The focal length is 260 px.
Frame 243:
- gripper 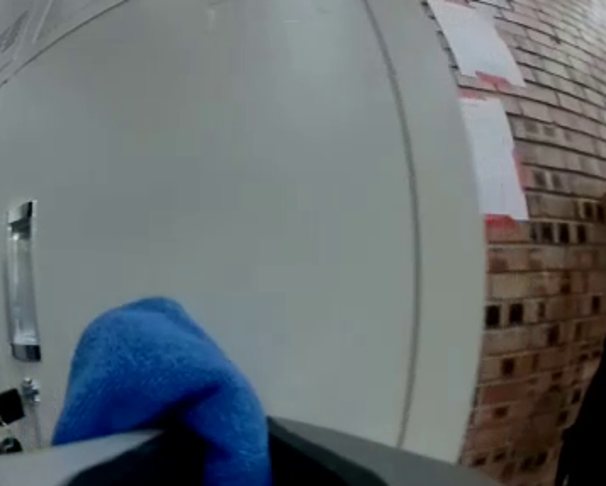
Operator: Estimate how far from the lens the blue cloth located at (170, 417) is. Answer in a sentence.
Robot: The picture puts the blue cloth located at (170, 417) at a depth of 2.6 in.
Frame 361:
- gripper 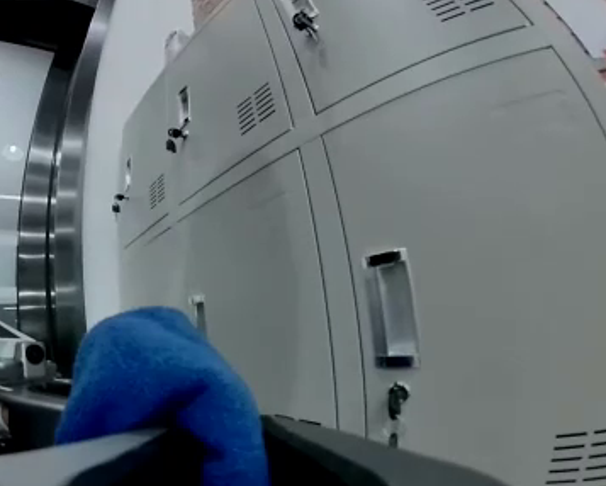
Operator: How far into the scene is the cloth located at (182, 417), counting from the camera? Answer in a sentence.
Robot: The camera sees the cloth located at (182, 417) at a depth of 2.5 in.
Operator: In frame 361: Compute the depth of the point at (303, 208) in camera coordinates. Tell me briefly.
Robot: The point at (303, 208) is at a depth of 12.0 in.
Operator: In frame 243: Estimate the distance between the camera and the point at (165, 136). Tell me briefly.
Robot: The point at (165, 136) is at a depth of 4.4 in.
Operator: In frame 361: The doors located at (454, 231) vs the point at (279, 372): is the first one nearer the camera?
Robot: Yes
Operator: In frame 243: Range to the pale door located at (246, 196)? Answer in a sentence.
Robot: The pale door located at (246, 196) has a depth from the camera of 4.3 in.
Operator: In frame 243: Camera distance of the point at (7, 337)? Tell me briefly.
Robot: The point at (7, 337) sits 3.8 in from the camera.
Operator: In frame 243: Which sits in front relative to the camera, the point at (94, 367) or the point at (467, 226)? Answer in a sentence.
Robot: Comparing the point at (94, 367) and the point at (467, 226), the smaller distance from the camera belongs to the point at (94, 367).
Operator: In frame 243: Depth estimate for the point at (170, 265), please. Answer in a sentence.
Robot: The z-distance from the camera to the point at (170, 265) is 4.1 in.
